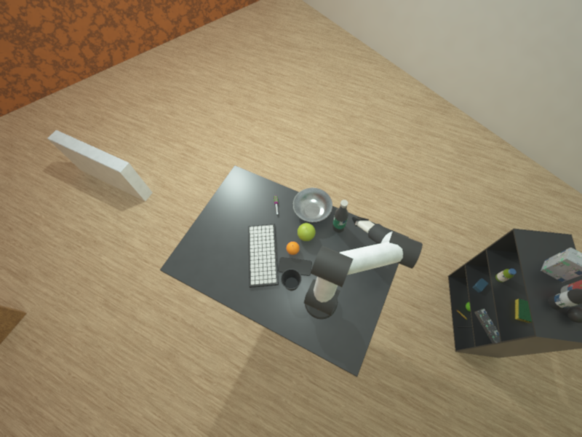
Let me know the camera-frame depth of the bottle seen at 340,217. ~1.36 m
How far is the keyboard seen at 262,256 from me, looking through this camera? ~1.43 m
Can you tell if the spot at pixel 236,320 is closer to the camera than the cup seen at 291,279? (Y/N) N
